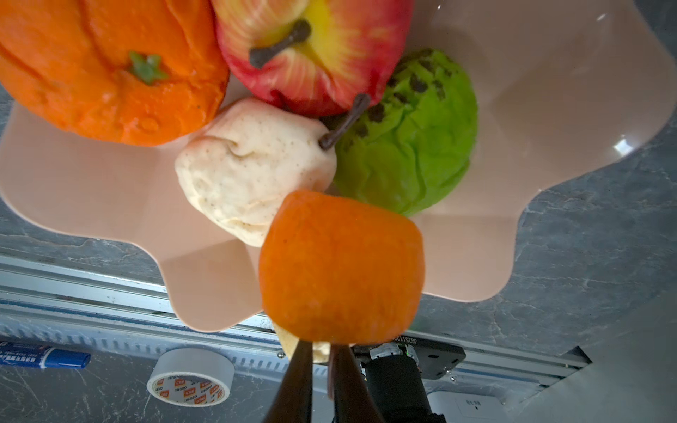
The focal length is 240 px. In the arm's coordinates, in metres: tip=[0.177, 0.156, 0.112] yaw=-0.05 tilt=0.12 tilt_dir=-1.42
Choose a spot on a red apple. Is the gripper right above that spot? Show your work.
Red apple: at (315, 48)
Spot straight below the gripper: (317, 200)
Gap right in the picture ≈ -0.002 m
Gap up in the picture ≈ 0.093 m
Picture right, in the arm's axes = (cos(yaw), sin(yaw)) = (cos(-0.05), sin(-0.05)) = (0.999, -0.050)
Picture up, in the arm's axes = (-sin(yaw), cos(yaw)) = (0.050, 0.999)
Move = gap right * picture right + gap up * picture up = -0.002 * (0.999, -0.050) + 0.093 * (0.050, 0.999) = (0.003, 0.093) m
Goal = tip + move = (0.177, 0.156) + (0.003, 0.093) = (0.180, 0.249) m
Distance to move = sqrt(0.003^2 + 0.093^2) = 0.093 m
Lined up (within 0.02 m)? 0.093 >= 0.02, so no
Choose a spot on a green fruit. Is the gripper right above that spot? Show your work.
Green fruit: at (413, 139)
Spot straight below the gripper: (317, 200)
Gap right in the picture ≈ 0.036 m
Gap up in the picture ≈ 0.066 m
Picture right, in the arm's axes = (cos(yaw), sin(yaw)) = (cos(-0.05), sin(-0.05)) = (0.999, -0.050)
Picture up, in the arm's axes = (-sin(yaw), cos(yaw)) = (0.050, 0.999)
Move = gap right * picture right + gap up * picture up = 0.036 * (0.999, -0.050) + 0.066 * (0.050, 0.999) = (0.039, 0.064) m
Goal = tip + move = (0.177, 0.156) + (0.039, 0.064) = (0.216, 0.220) m
Distance to move = sqrt(0.039^2 + 0.064^2) = 0.075 m
Lined up (within 0.02 m)? 0.075 >= 0.02, so no
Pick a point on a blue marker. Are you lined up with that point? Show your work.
Blue marker: at (44, 357)
Spot straight below the gripper: (317, 200)
Gap right in the picture ≈ -0.289 m
Gap up in the picture ≈ -0.166 m
Picture right, in the arm's axes = (cos(yaw), sin(yaw)) = (cos(-0.05), sin(-0.05)) = (0.999, -0.050)
Picture up, in the arm's axes = (-sin(yaw), cos(yaw)) = (0.050, 0.999)
Move = gap right * picture right + gap up * picture up = -0.289 * (0.999, -0.050) + (-0.166) * (0.050, 0.999) = (-0.297, -0.151) m
Goal = tip + move = (0.177, 0.156) + (-0.297, -0.151) = (-0.120, 0.005) m
Distance to move = sqrt((-0.297)^2 + (-0.151)^2) = 0.333 m
Lined up (within 0.02 m)? 0.333 >= 0.02, so no
